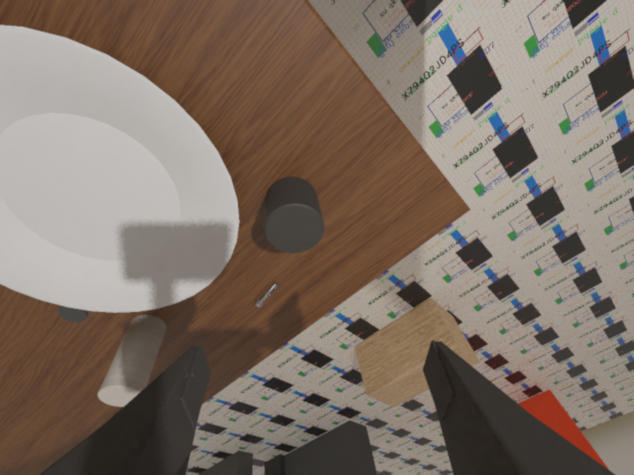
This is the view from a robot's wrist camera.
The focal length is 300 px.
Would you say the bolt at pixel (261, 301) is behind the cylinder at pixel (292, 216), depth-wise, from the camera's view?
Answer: Yes
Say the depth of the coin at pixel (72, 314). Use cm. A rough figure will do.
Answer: 26 centimeters
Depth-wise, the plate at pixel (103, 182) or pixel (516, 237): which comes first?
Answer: The plate at pixel (103, 182)
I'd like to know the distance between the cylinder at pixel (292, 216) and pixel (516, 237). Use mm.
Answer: 1564 millimeters
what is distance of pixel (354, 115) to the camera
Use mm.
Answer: 194 millimeters
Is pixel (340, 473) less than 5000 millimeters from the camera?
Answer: Yes
